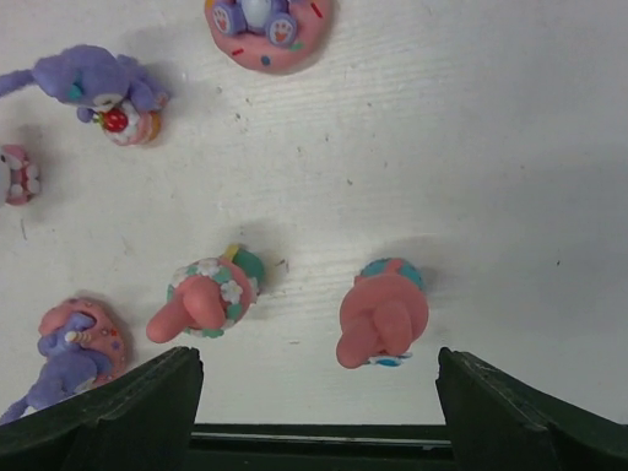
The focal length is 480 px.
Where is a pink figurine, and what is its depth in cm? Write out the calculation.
Position in the image: (384, 314)
Edge pixels: (340, 314), (428, 314)
Apparent span = 428 - 340 = 88 px
Physical span: about 4.2 cm
Depth = focal length * physical span / apparent span = 480 * 4.2 / 88 = 22.9 cm
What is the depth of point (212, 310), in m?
0.230
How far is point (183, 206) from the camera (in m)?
0.285
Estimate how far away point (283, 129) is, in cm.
26.0
